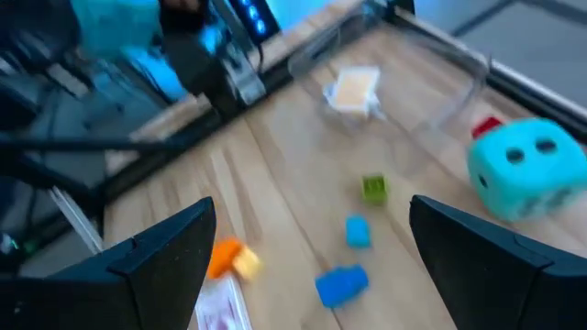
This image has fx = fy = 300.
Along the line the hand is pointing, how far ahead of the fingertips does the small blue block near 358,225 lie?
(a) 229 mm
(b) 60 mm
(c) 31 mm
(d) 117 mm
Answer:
(a)
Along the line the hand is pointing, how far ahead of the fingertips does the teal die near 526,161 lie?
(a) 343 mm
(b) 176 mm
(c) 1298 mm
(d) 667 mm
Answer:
(b)
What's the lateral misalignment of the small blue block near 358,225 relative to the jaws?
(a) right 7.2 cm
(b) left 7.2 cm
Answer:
(a)
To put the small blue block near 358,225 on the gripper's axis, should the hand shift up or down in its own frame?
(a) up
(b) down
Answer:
(b)
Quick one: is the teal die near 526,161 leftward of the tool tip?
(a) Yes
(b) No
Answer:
(b)
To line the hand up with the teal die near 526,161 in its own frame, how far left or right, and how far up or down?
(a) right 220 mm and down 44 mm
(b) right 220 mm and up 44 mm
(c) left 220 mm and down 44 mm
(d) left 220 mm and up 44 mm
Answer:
(a)
